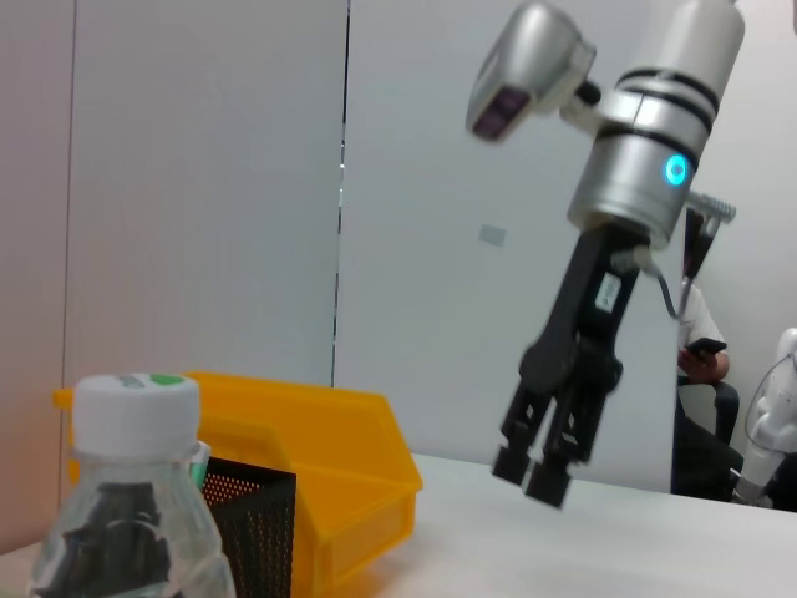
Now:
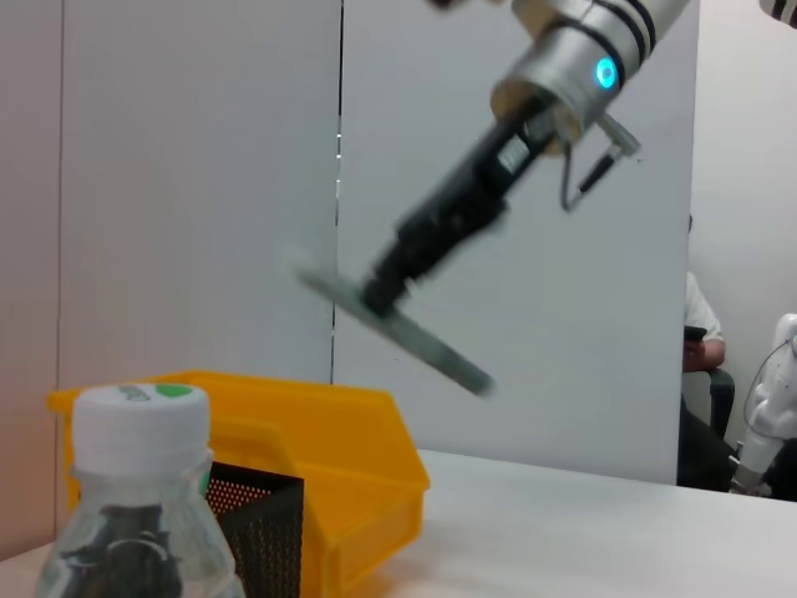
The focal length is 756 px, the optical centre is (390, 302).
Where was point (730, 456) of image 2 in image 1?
[731, 469]
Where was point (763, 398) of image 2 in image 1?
[765, 411]
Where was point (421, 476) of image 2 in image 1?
[414, 477]
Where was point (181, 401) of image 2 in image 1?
[173, 389]
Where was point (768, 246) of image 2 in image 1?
[773, 260]
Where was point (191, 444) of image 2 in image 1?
[181, 429]
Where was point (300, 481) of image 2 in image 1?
[293, 476]
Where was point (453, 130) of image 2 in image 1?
[455, 140]
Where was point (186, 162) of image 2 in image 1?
[192, 168]
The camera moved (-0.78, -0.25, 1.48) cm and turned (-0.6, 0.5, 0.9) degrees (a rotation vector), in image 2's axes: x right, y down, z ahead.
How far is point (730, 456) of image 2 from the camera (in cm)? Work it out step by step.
Same point in image 1: (731, 469)
Lens distortion: small
Corrected for the turn = (731, 469) rotated by (0.6, -0.5, -0.9) degrees = (725, 455)
Disparity in x = 725 - 730 = -5 px, too small to triangulate
Estimated depth ≈ 195.8 cm
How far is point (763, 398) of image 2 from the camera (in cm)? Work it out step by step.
Same point in image 1: (765, 411)
Lens distortion: small
Corrected for the turn = (765, 411) rotated by (0.6, -0.5, -0.9) degrees = (758, 397)
Disparity in x = 758 - 763 = -5 px, too small to triangulate
Estimated depth ≈ 185.3 cm
